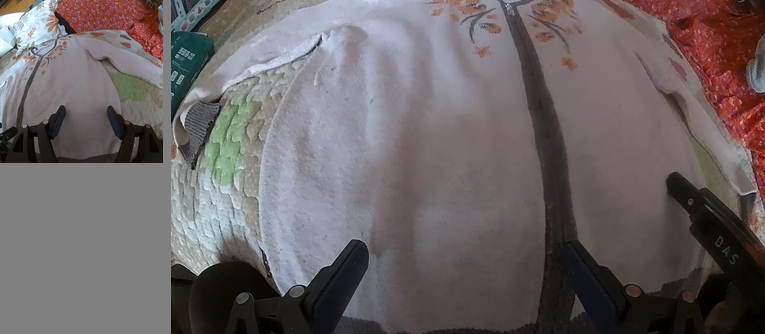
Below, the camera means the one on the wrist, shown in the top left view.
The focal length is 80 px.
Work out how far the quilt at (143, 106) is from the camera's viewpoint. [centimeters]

~11.1 cm.

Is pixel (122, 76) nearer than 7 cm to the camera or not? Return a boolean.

False

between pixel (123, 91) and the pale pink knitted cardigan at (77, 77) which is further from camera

The pale pink knitted cardigan at (77, 77).

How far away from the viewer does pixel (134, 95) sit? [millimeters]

~133 mm.

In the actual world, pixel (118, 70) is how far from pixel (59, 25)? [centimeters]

~51.0 cm.

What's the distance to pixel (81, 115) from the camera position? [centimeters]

~11.8 cm.

